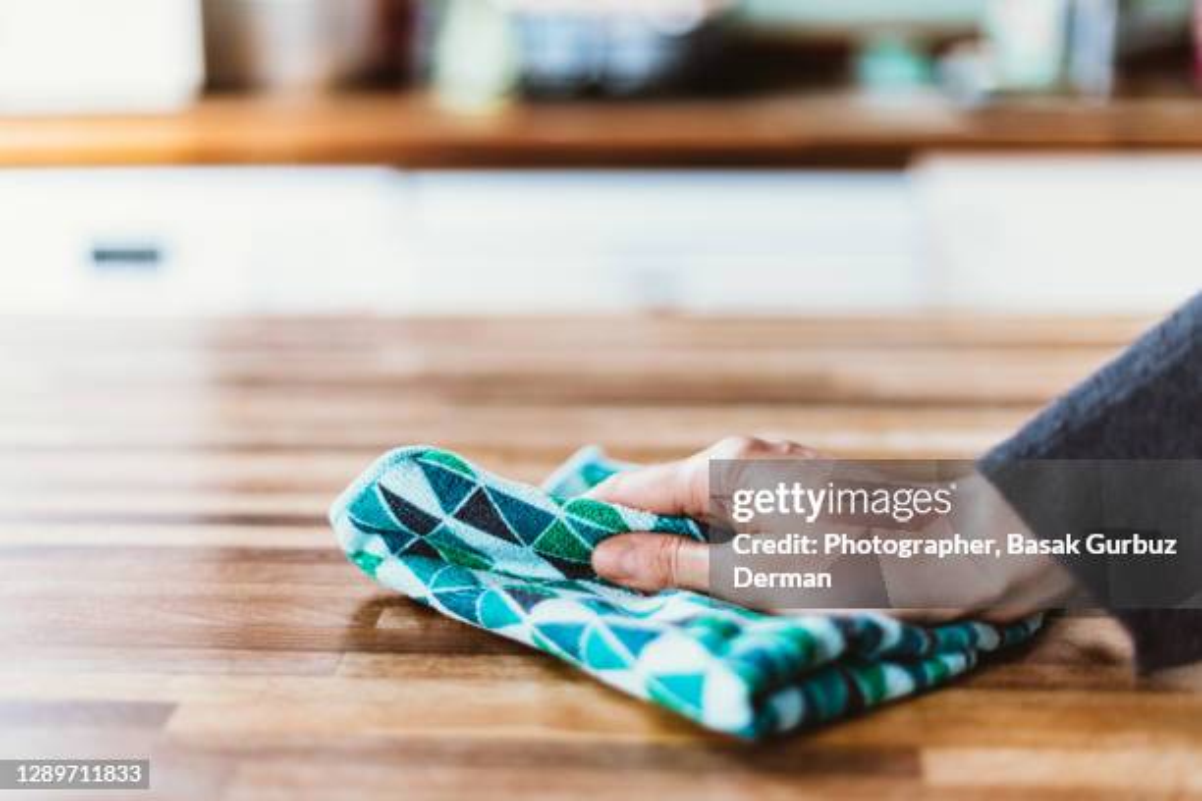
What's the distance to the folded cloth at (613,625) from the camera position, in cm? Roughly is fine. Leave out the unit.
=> 71
